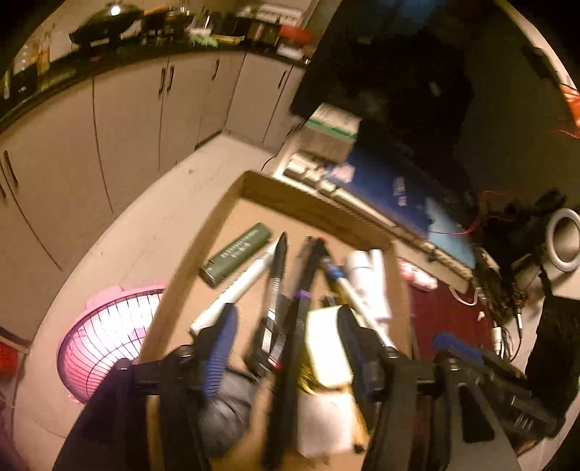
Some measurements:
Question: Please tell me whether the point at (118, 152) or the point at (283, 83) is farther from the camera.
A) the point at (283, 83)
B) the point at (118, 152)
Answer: A) the point at (283, 83)

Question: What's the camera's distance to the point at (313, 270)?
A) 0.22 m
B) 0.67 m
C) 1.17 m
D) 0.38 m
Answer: A) 0.22 m

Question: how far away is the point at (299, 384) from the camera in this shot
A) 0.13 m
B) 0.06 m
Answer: A) 0.13 m

